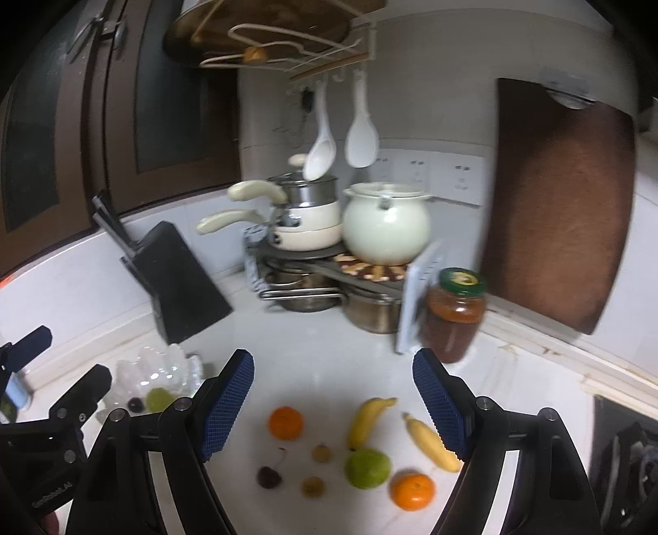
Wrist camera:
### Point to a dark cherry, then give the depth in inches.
(x=269, y=478), 8.5 inches

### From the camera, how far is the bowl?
13.2 inches

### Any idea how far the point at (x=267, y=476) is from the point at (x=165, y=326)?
13.5 inches

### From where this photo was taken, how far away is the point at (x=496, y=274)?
15.3 inches

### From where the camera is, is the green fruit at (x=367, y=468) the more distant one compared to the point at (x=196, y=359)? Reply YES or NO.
NO

